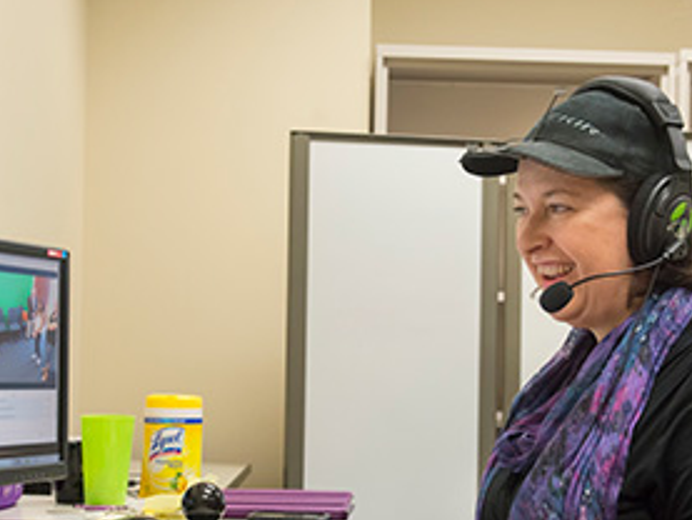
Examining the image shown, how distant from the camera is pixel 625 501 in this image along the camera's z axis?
1123 mm

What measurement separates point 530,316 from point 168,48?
1.50 meters

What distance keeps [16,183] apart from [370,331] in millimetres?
991

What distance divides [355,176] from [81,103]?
106 cm

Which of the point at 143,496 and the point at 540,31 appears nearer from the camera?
the point at 143,496

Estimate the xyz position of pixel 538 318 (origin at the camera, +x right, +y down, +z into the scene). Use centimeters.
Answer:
(53, 16, 306)

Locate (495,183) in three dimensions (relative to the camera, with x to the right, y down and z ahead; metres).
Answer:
(0.41, -0.21, 3.08)

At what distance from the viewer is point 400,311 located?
119 inches

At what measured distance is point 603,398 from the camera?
1.19m

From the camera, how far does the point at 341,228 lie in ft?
9.95

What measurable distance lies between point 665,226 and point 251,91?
2.55 m

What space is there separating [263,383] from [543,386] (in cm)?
226

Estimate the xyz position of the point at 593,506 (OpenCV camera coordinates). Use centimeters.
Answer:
(25, 25, 112)

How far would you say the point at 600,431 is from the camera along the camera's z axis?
3.81 feet

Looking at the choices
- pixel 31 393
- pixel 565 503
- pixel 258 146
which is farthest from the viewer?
pixel 258 146

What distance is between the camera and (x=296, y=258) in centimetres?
301

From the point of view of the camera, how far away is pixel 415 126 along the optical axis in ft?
13.9

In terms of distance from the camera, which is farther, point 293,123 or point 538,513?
point 293,123

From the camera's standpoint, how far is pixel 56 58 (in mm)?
3266

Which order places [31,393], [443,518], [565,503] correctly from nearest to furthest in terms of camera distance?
[565,503]
[31,393]
[443,518]

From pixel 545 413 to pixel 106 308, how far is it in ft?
8.18

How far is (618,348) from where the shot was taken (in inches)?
48.5
